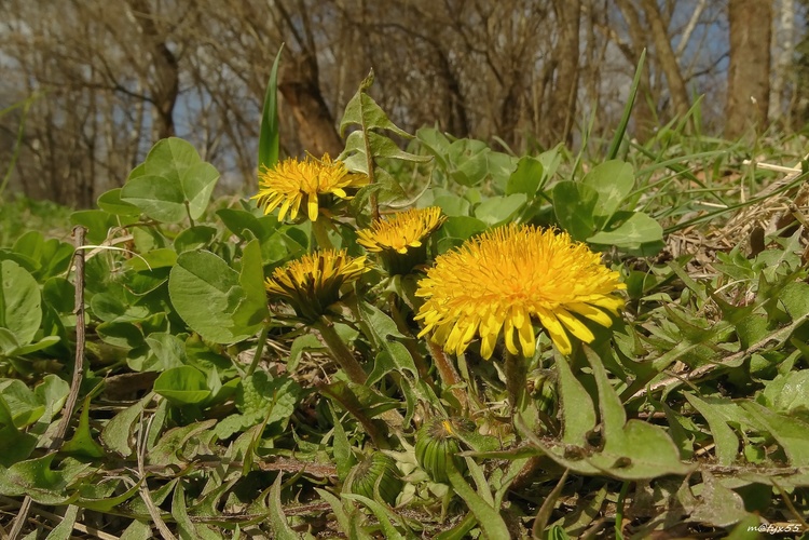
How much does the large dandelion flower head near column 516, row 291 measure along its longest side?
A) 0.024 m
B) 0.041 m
B
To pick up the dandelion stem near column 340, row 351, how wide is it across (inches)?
0.2 in
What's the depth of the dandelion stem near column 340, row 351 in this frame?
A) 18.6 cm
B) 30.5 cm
A
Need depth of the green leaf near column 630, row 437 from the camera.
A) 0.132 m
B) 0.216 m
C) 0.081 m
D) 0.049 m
A
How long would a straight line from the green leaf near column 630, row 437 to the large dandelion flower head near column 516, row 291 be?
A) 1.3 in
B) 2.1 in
A
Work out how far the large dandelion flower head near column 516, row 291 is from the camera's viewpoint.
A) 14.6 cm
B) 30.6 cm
A
